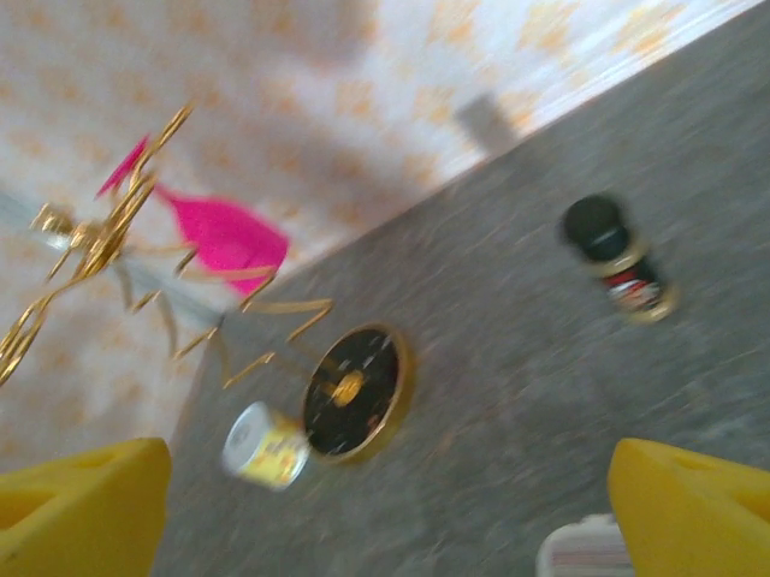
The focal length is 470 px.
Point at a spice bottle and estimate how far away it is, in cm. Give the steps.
Position in the image: (614, 251)
Opposite edges: (597, 276), (643, 243)
Size in the image = sqrt((643 - 597)^2 + (276 - 243)^2) = 57 px
Actual size: about 3.4 cm
Distance from the camera = focal length * actual size / size in the image = 470 * 3.4 / 57 = 28.0 cm
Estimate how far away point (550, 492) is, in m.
0.325
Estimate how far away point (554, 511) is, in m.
0.317
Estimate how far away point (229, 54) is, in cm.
52.9
